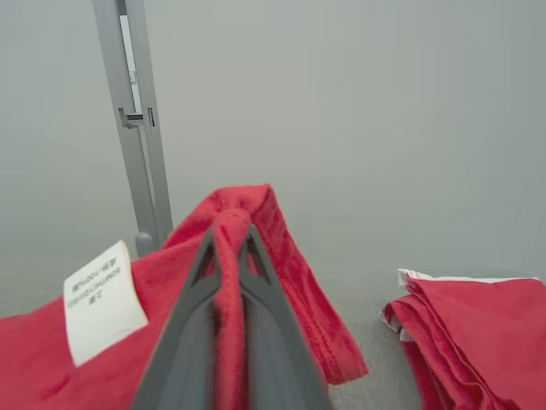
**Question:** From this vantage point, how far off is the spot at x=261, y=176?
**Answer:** Roughly 65.7cm.

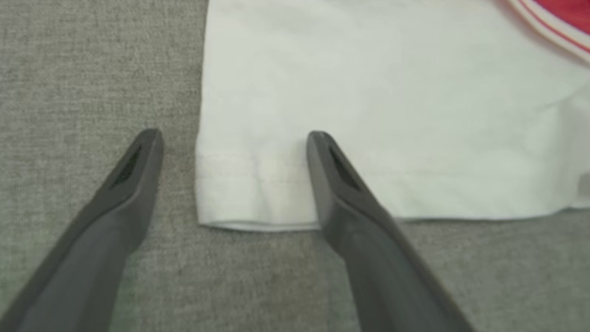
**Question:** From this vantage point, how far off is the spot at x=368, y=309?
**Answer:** Roughly 7.4cm.

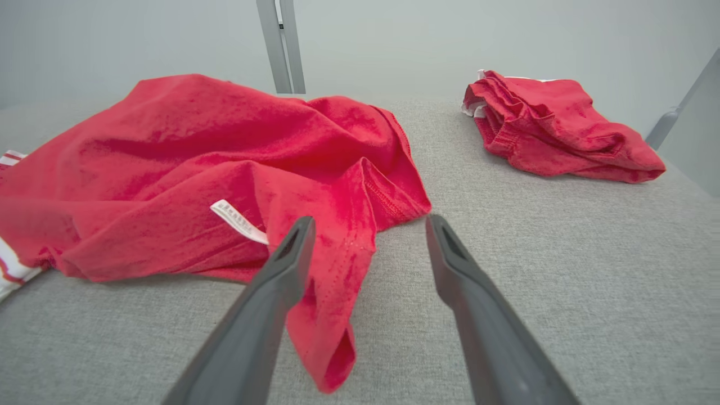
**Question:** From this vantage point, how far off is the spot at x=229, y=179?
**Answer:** Roughly 15.6cm.

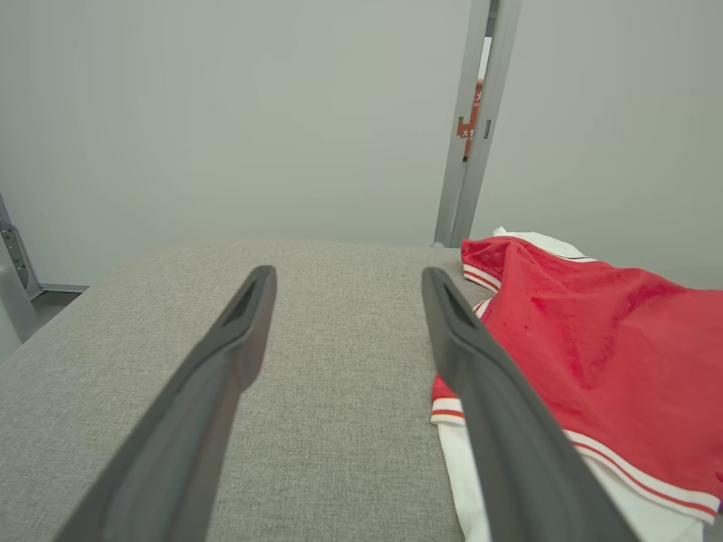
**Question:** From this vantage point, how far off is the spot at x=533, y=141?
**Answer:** Roughly 71.7cm.

